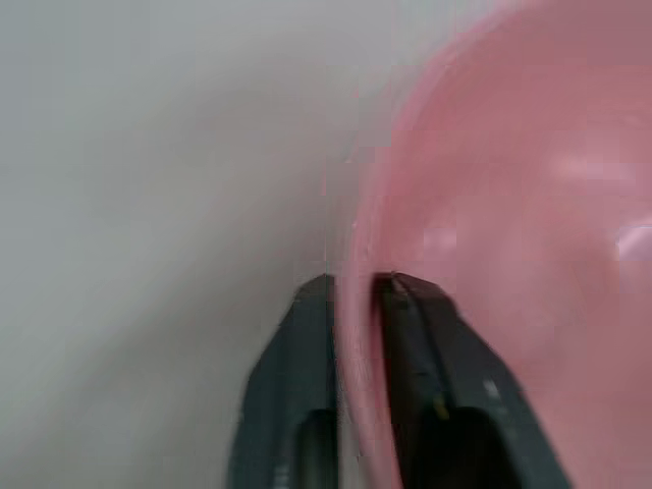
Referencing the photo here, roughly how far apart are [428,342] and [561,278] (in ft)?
0.245

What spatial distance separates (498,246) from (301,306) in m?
0.070

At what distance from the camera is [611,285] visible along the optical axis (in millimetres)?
119

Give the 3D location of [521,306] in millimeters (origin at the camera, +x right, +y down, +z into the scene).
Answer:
(58, 18, 115)

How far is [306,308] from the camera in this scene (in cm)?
7.3

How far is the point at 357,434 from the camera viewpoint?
6.9 cm

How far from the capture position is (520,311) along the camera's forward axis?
0.115 metres

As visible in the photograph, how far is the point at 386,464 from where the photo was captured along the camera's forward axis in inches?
2.63

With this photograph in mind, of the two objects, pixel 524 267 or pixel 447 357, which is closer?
pixel 447 357

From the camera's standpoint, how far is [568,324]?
11.7 cm

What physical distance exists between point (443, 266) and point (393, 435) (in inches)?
2.15

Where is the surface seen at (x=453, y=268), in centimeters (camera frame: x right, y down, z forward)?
(3.7, 0.7, 11.1)

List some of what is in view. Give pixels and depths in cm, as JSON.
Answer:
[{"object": "pink bowl", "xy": [509, 233], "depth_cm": 11.6}]

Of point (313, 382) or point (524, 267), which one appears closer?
point (313, 382)

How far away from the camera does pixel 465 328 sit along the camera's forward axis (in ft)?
0.230

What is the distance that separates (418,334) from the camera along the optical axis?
68 millimetres
